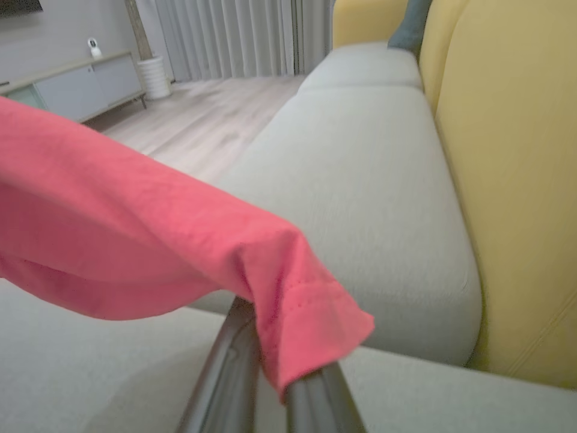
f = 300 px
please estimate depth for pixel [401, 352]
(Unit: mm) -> In this image, the depth of pixel [401, 352] is roughly 437 mm.
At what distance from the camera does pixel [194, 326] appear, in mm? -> Pixel [194, 326] is at a depth of 376 mm.
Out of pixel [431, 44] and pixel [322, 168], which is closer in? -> Between pixel [431, 44] and pixel [322, 168], the one more in the foreground is pixel [322, 168].
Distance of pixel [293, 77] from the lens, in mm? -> The distance between the lens and pixel [293, 77] is 3269 mm.
